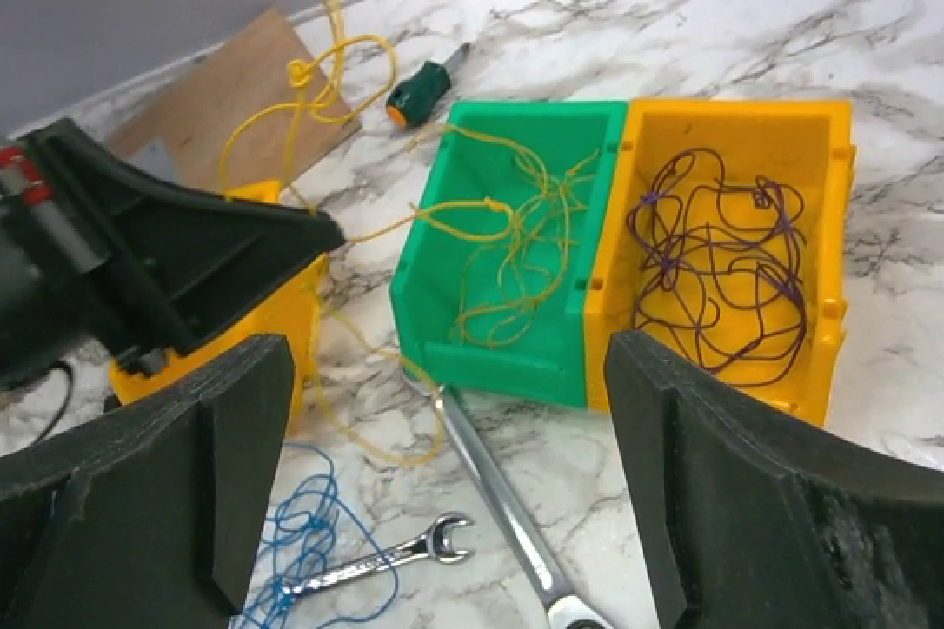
L/R of the yellow bin at <791, 143> w.r.t. gripper: right
end effector approach offset of the yellow bin at <791, 143>: 212 mm
tool tip to the small silver wrench at <432, 542> along axis: 54 mm
